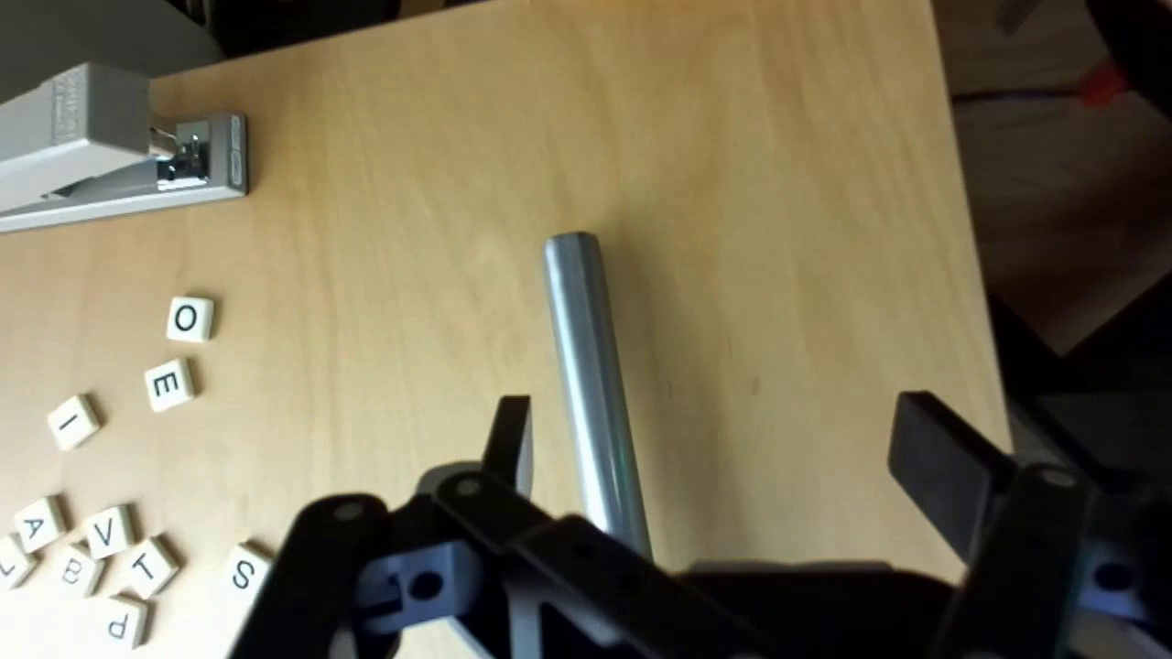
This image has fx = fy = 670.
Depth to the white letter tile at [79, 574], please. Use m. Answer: 0.289 meters
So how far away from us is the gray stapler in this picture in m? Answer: 0.239 meters
